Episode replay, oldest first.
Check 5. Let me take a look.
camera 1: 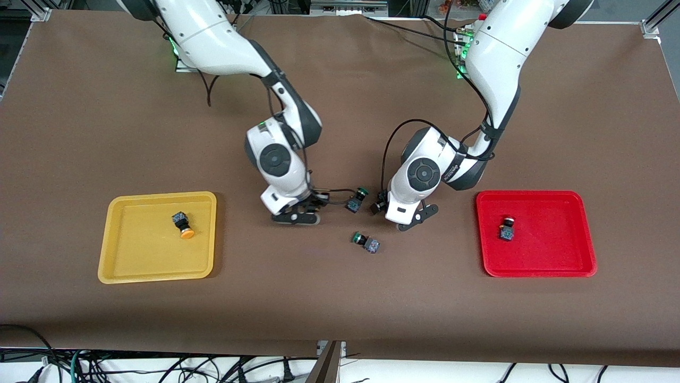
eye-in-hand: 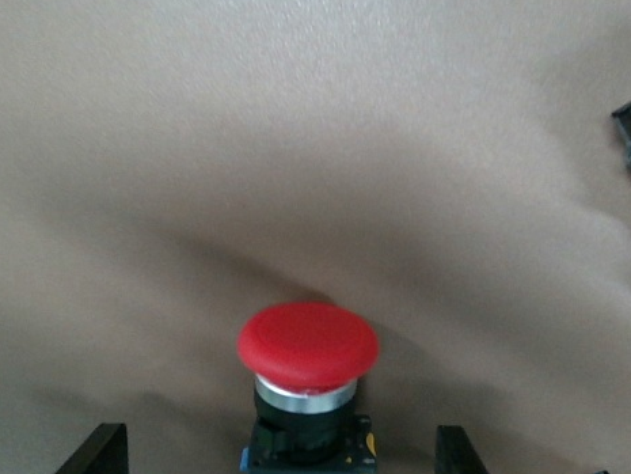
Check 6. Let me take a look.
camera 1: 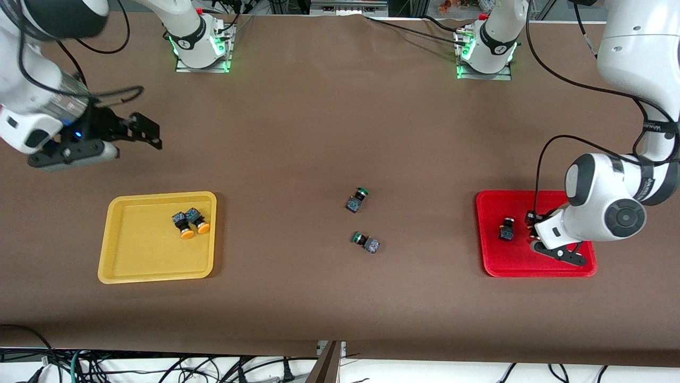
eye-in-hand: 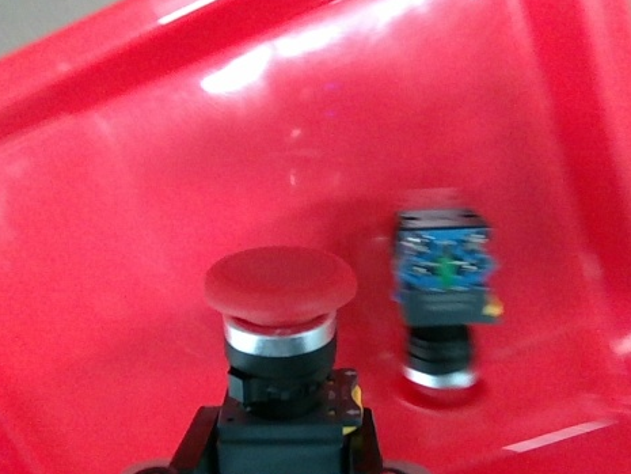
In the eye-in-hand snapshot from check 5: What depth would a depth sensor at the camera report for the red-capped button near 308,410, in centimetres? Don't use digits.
fourteen centimetres
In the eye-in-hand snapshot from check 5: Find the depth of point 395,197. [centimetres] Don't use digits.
fifteen centimetres
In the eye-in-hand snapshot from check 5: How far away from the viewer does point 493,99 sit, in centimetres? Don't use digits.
fifteen centimetres
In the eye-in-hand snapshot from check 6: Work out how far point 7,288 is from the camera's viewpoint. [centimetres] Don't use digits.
twenty-three centimetres
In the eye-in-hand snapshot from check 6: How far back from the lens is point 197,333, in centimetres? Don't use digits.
twenty-four centimetres
